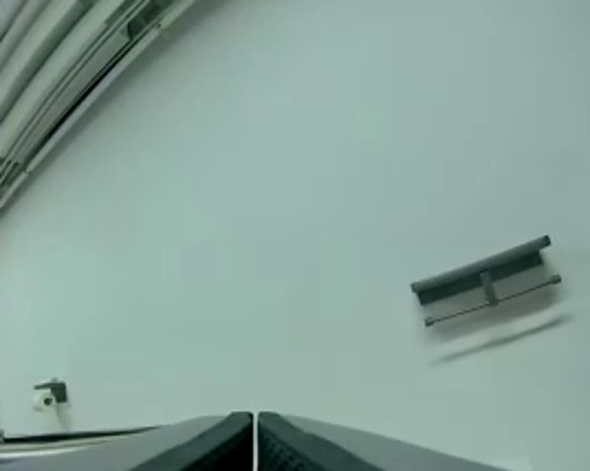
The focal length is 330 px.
How long would a straight line from the surface at column 412, row 373 to the metal bracket seen at column 487, row 280 be? -> Around 26.3 cm
Between the surface at column 47, row 73 and the surface at column 150, row 285, what's the distance? -> Around 123.4 cm
what is distance between the surface at column 166, row 333 and the surface at column 450, row 428 -> Around 88.0 cm
Which is closer to where the photo was taken from, the surface at column 412, row 373 or the metal bracket seen at column 487, row 280? -> The metal bracket seen at column 487, row 280
